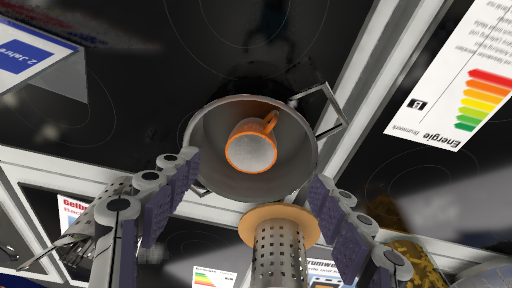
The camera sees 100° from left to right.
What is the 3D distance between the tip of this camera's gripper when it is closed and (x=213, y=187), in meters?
0.197

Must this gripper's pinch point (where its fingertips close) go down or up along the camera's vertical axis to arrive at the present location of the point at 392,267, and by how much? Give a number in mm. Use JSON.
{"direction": "down", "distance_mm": 21}

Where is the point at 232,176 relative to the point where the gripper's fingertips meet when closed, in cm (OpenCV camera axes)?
(-4.0, 2.9, 22.1)

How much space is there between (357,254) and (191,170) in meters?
0.099

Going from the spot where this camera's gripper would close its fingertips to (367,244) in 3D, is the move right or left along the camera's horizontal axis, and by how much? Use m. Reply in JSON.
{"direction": "right", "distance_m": 0.051}

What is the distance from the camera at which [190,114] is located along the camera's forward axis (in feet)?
1.142

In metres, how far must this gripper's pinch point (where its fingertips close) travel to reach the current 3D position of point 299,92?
0.144

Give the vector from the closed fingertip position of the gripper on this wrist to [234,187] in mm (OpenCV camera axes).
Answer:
(-35, 44, 203)

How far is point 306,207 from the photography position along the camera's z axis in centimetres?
46.3

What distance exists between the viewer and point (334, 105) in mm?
251

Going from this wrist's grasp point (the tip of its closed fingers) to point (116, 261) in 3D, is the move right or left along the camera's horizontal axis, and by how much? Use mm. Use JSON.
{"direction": "left", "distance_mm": 39}

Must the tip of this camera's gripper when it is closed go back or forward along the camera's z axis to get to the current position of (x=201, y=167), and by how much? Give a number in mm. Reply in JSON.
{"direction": "forward", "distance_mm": 179}

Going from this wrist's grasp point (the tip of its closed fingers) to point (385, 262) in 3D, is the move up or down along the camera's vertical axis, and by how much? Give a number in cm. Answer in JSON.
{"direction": "down", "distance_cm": 2.0}

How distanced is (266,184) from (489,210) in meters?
0.450

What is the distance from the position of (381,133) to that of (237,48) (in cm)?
25.6

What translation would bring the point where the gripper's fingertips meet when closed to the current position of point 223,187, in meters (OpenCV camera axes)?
(-0.051, 0.042, 0.193)

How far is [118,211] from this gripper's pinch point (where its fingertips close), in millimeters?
85

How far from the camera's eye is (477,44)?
26.5cm

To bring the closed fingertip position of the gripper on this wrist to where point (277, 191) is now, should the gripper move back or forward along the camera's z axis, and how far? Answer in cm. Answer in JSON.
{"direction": "forward", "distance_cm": 18.8}

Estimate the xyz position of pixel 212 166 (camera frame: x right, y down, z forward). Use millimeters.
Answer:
(-71, 37, 352)
